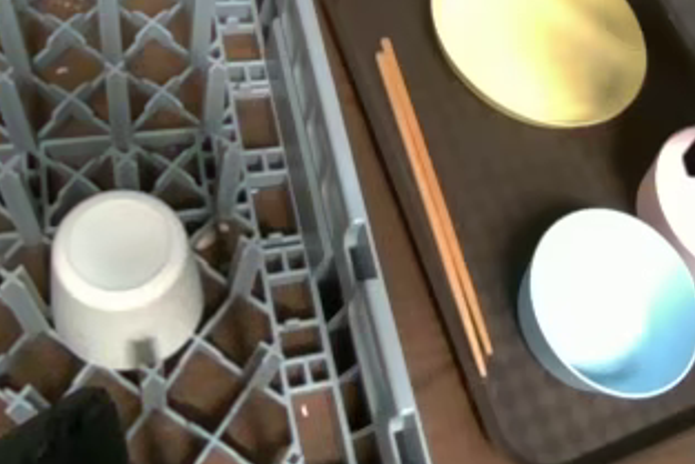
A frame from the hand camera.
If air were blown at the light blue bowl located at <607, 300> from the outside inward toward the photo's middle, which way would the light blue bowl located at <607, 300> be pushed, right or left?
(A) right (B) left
(B)

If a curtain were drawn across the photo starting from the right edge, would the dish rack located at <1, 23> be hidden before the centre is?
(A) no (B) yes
(A)

